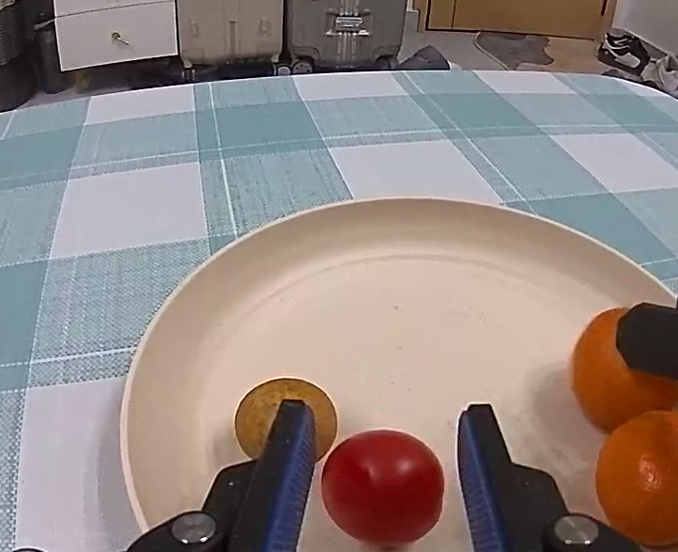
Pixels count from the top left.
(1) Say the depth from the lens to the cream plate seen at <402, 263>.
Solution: 26.5 cm
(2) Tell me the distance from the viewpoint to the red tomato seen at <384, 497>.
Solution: 14.3 cm
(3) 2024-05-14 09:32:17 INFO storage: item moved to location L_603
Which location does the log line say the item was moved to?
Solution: The item was moved to location L_603.
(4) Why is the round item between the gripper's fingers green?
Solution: The round item between the gripper's fingers is red, not green.
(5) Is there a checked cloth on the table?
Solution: Yes, the table is covered with a checked cloth.
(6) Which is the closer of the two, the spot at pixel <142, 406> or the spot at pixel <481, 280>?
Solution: the spot at pixel <142, 406>
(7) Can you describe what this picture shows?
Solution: A gripper is reaching over a cream plate that holds a round red item, a brownish oval item and two orange fruits, on a table with a checked cloth.
